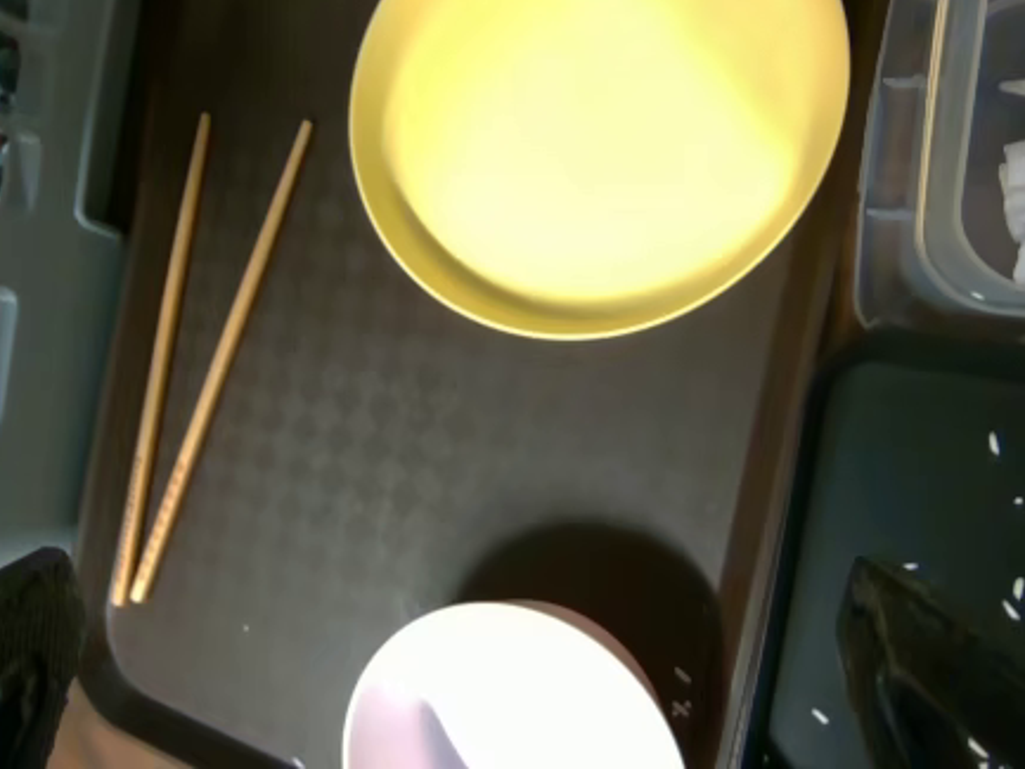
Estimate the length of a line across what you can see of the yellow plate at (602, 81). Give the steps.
Actual size ≈ 18.4 cm
Opposite edges: (351, 127), (839, 127)
Size in pixels = 839 − 351 = 488 px
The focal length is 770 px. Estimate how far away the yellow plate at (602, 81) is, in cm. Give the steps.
Distance = focal length × actual size ÷ size in pixels = 770 × 18.4 ÷ 488 = 29.0 cm
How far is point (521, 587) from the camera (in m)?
0.303
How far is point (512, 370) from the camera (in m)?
0.308
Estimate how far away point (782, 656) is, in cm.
26.8
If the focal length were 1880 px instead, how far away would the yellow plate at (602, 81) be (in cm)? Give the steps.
Distance = focal length × actual size ÷ size in pixels = 1880 × 18.4 ÷ 488 = 70.9 cm
